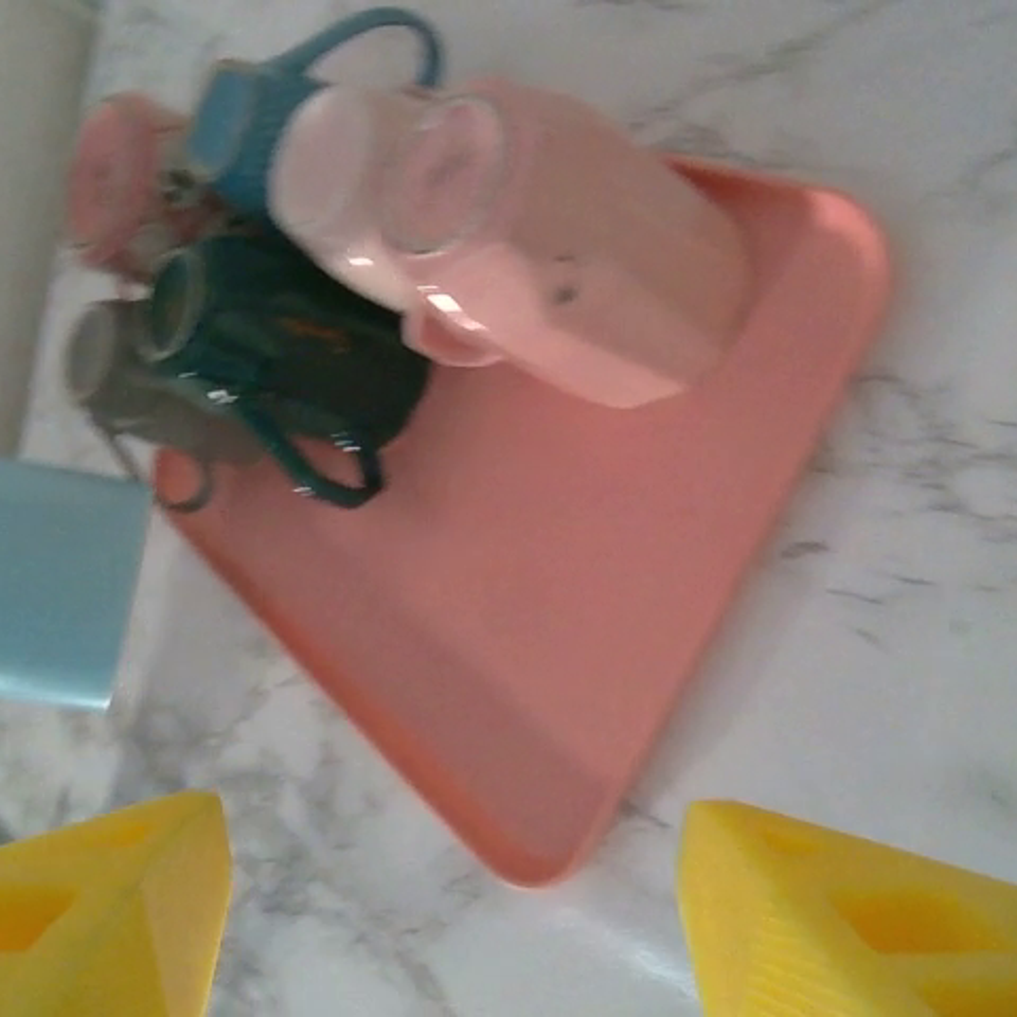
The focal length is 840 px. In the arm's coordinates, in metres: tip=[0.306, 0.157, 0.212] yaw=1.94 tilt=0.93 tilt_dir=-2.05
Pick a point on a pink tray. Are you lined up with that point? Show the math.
Pink tray: at (507, 619)
Spot straight below the gripper: (917, 755)
Gap right in the image ≈ -0.147 m
Gap up in the image ≈ 0.048 m
Image right, in the arm's axes = (cos(yaw), sin(yaw)) = (cos(1.94), sin(1.94)) = (-0.361, 0.933)
Image up, in the arm's axes = (-sin(yaw), cos(yaw)) = (-0.933, -0.361)
Move = gap right × image right + gap up × image up = -0.147 × (-0.361, 0.933) + 0.048 × (-0.933, -0.361) = (0.008, -0.154) m
New position = tip + move = (0.306, 0.157) + (0.008, -0.154) = (0.314, 0.003) m
Length of the move = √(0.008² + (-0.154)²) = 0.154 m
Lined up (within 0.02 m)? 0.154 ≥ 0.02, so no
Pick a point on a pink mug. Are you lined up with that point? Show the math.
Pink mug: at (126, 217)
Spot straight below the gripper: (917, 755)
Gap right in the image ≈ -0.272 m
Gap up in the image ≈ 0.229 m
Image right, in the arm's axes = (cos(yaw), sin(yaw)) = (cos(1.94), sin(1.94)) = (-0.361, 0.933)
Image up, in the arm's axes = (-sin(yaw), cos(yaw)) = (-0.933, -0.361)
Move = gap right × image right + gap up × image up = -0.272 × (-0.361, 0.933) + 0.229 × (-0.933, -0.361) = (-0.115, -0.336) m
New position = tip + move = (0.306, 0.157) + (-0.115, -0.336) = (0.191, -0.179) m
Length of the move = √((-0.115)² + (-0.336)²) = 0.355 m
Lined up (within 0.02 m)? 0.355 ≥ 0.02, so no
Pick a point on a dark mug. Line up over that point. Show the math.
Dark mug: at (253, 329)
Spot straight below the gripper: (917, 755)
Gap right in the image ≈ -0.203 m
Gap up in the image ≈ 0.161 m
Image right, in the arm's axes = (cos(yaw), sin(yaw)) = (cos(1.94), sin(1.94)) = (-0.361, 0.933)
Image up, in the arm's axes = (-sin(yaw), cos(yaw)) = (-0.933, -0.361)
Move = gap right × image right + gap up × image up = -0.203 × (-0.361, 0.933) + 0.161 × (-0.933, -0.361) = (-0.077, -0.248) m
New position = tip + move = (0.306, 0.157) + (-0.077, -0.248) = (0.229, -0.091) m
Length of the move = √((-0.077)² + (-0.248)²) = 0.260 m
Lined up already (within 0.02 m)? 0.260 ≥ 0.02, so no
